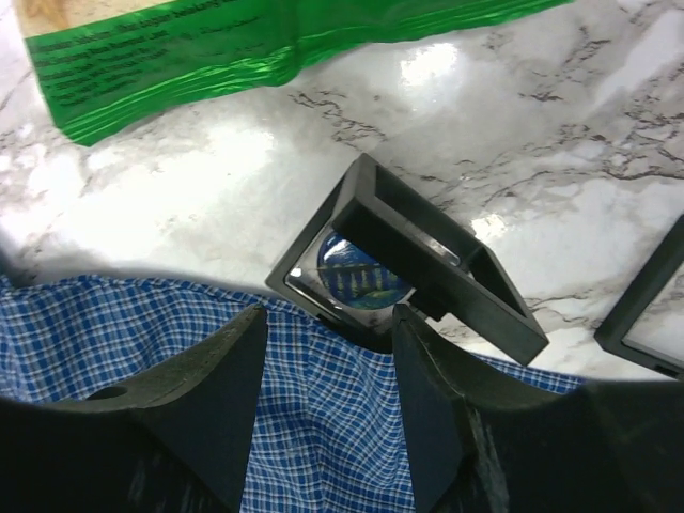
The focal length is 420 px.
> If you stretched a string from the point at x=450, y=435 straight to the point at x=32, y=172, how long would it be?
They're about 20.9 cm apart.
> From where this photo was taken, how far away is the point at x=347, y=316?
The camera is 20.3 cm from the point at x=347, y=316.
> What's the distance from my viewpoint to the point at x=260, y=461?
Around 22.3 cm.
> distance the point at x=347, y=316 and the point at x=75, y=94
Looks like 14.0 cm.
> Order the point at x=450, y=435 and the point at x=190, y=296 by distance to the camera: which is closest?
That's the point at x=450, y=435.
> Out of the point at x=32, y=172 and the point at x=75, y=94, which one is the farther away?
The point at x=32, y=172 is more distant.
